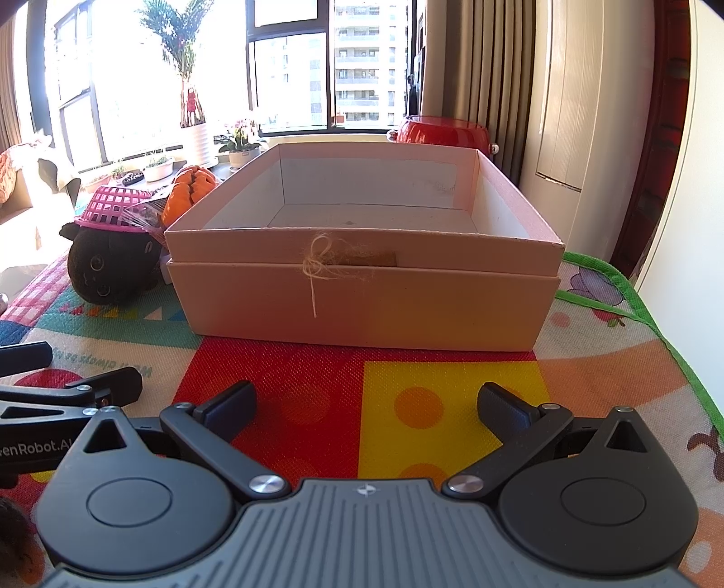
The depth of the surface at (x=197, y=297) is 0.16m.
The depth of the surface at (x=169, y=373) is 0.16m.
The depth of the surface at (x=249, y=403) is 0.12m.
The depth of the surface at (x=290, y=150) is 0.29m.
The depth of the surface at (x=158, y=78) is 2.16m.
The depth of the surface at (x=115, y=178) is 2.54m.
